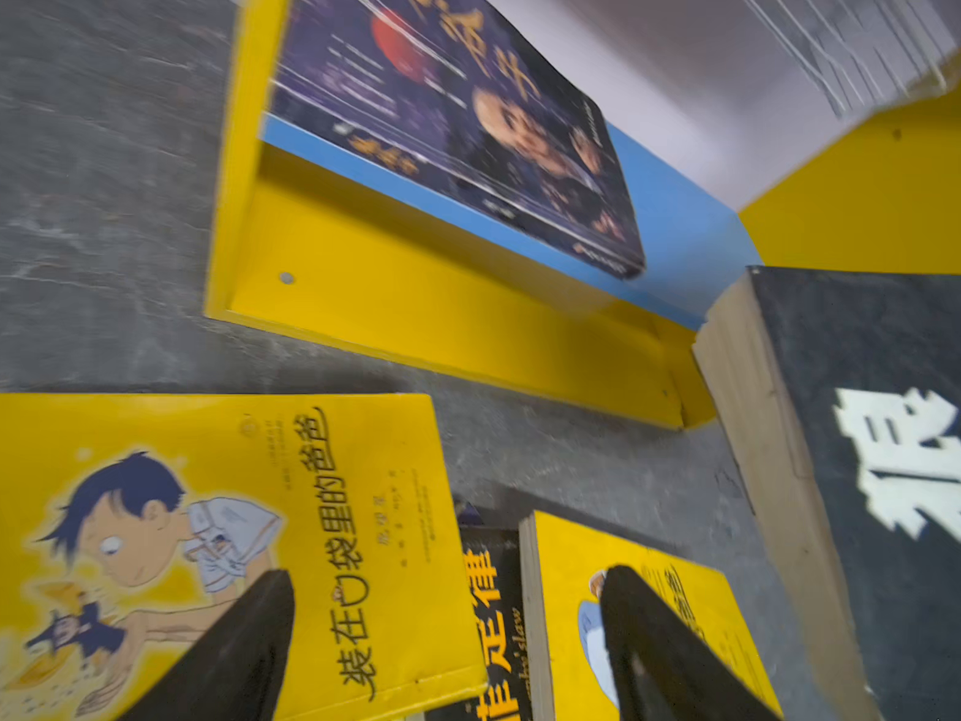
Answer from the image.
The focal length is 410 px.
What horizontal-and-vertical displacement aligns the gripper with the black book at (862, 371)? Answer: Right: 157 mm, up: 16 mm.
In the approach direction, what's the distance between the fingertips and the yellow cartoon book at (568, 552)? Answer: ~126 mm.
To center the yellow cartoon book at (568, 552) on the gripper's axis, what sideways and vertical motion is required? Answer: Right: 86 mm, down: 139 mm.
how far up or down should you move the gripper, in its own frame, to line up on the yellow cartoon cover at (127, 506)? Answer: Down: 49 mm.
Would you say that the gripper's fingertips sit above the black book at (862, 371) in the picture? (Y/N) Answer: N.
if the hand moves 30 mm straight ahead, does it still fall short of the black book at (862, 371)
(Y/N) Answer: Y.
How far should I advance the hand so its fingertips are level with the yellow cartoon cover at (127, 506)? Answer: ~77 mm.
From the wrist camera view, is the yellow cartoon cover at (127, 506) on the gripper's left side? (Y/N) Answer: Y.
